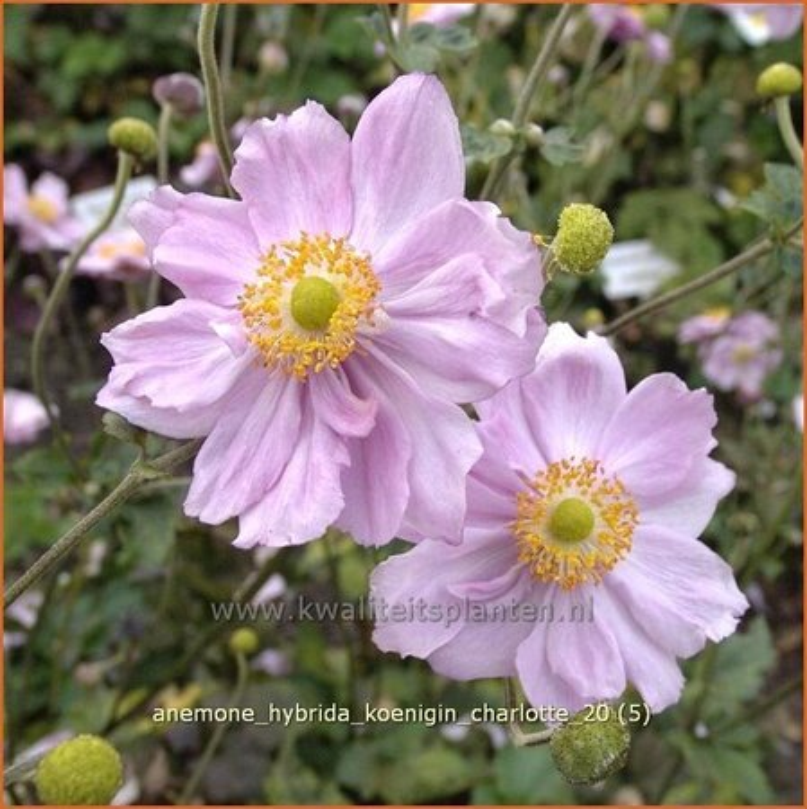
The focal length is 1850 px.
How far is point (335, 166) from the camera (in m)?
0.287
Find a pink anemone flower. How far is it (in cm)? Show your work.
Position in the image: (331, 326)
Endpoints: (245, 545), (428, 78)
Apparent size = sqrt((428 - 245)**2 + (545 - 78)**2) = 502 px
True size ~ 7.7 cm
Distance from the camera = focal length * true size / apparent size = 1850 * 7.7 / 502 = 28.4 cm
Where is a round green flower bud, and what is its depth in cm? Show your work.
Position in the image: (79, 773)
Endpoints: (35, 782), (121, 763)
Apparent size = sqrt((121 - 35)**2 + (782 - 763)**2) = 88 px
True size ~ 1.4 cm
Distance from the camera = focal length * true size / apparent size = 1850 * 1.4 / 88 = 29.4 cm
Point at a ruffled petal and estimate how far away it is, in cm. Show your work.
Position in the image: (428, 446)
Endpoints: (372, 346), (459, 538)
Apparent size = sqrt((459 - 372)**2 + (538 - 346)**2) = 211 px
True size ~ 3.2 cm
Distance from the camera = focal length * true size / apparent size = 1850 * 3.2 / 211 = 28.1 cm
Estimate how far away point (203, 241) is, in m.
0.284
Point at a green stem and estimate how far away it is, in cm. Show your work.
Position in the image: (60, 299)
Endpoints: (60, 446), (121, 151)
Apparent size = sqrt((121 - 60)**2 + (446 - 151)**2) = 301 px
True size ~ 5.7 cm
Distance from the camera = focal length * true size / apparent size = 1850 * 5.7 / 301 = 35.0 cm
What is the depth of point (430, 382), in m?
0.284
